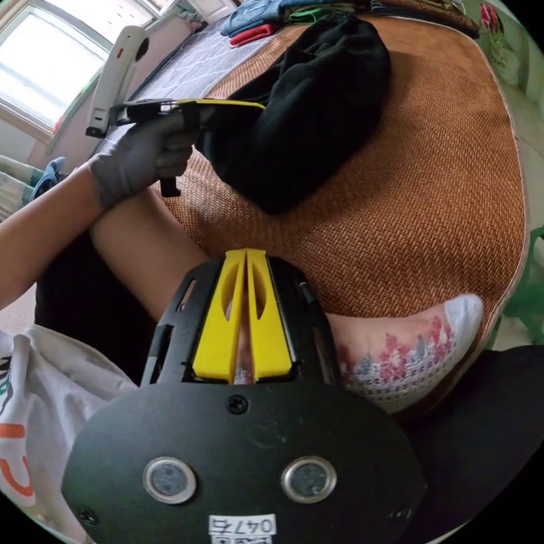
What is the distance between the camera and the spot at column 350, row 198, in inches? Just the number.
6.5

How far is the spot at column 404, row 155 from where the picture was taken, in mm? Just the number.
146

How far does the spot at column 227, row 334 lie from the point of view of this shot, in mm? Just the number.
71

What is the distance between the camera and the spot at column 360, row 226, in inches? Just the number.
6.0

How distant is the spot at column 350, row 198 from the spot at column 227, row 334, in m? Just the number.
0.156

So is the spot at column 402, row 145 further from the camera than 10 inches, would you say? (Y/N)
N.

